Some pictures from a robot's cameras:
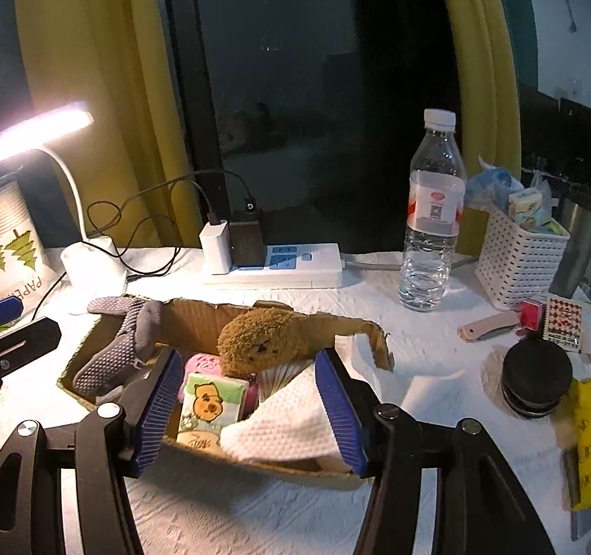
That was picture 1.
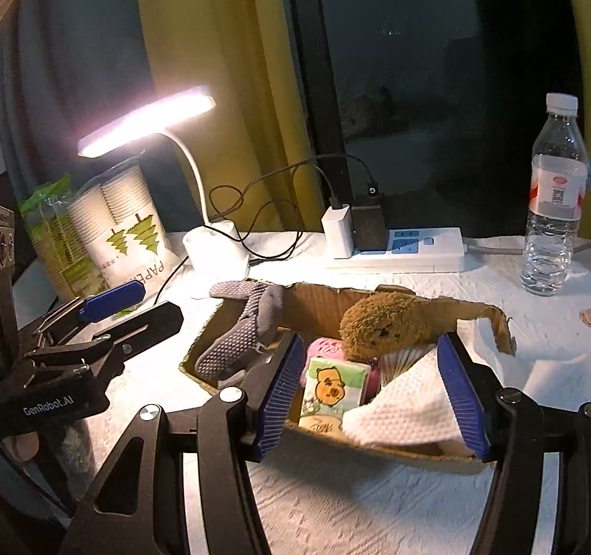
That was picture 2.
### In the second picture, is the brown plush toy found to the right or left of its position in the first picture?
Right

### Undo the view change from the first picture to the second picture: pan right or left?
Right

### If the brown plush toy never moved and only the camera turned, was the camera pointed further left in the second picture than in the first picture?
Yes

